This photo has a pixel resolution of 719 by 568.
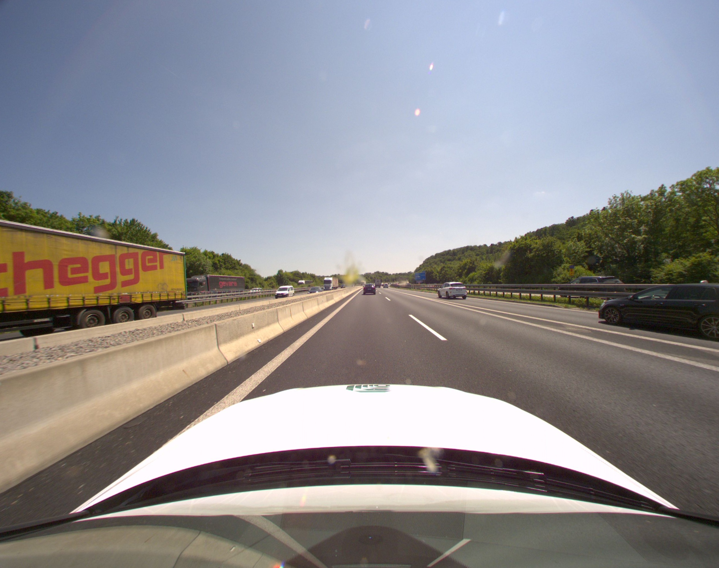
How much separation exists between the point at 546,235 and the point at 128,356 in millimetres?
52895

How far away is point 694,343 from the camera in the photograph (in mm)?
6438

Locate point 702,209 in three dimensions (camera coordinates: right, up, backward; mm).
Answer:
(55545, 11793, -44190)

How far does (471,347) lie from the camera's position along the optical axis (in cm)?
634

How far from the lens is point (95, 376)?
115 inches

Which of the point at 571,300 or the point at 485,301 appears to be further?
the point at 485,301

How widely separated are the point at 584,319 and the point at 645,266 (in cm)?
4583

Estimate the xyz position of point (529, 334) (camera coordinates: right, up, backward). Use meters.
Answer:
(4.88, -1.51, -7.94)

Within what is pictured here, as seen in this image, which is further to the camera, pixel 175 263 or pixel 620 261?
pixel 620 261

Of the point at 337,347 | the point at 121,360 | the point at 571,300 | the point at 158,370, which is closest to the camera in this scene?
the point at 121,360

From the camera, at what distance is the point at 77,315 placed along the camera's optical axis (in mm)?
11007

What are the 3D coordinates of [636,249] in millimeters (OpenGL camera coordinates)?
(44125, 5222, -43609)

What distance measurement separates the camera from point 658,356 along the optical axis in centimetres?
533

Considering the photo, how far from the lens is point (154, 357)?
3.71 meters

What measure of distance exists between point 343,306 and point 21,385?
55.7ft

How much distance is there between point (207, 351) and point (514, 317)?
38.3 feet

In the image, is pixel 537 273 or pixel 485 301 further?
pixel 537 273

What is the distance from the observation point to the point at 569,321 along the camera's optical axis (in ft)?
33.9

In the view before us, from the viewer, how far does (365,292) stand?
3764 centimetres

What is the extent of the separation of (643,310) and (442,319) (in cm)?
628

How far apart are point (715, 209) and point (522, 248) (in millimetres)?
29887

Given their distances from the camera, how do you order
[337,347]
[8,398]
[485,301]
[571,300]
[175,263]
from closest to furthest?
[8,398] → [337,347] → [175,263] → [571,300] → [485,301]

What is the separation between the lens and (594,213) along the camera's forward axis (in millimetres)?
50338
